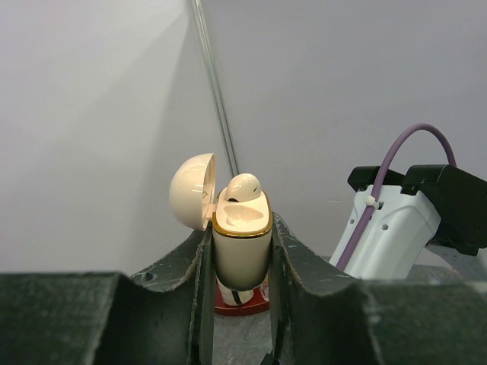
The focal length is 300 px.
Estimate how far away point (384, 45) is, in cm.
71.2
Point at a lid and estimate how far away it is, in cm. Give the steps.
Pixel: (192, 190)
Endpoints: (170, 192), (214, 192)
Size in the image = 214 - 170 = 44 px
Real size ≈ 2.1 cm
Depth = focal length · real size / size in the image = 300 · 2.1 / 44 = 14.3 cm
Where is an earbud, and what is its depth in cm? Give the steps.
Pixel: (244, 186)
Endpoints: (227, 187), (260, 187)
Size in the image = 260 - 227 = 33 px
Real size ≈ 1.6 cm
Depth = focal length · real size / size in the image = 300 · 1.6 / 33 = 14.5 cm
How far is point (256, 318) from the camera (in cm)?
70.1
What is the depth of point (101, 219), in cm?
74.0
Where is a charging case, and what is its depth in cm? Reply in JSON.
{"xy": [242, 224], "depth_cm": 12.7}
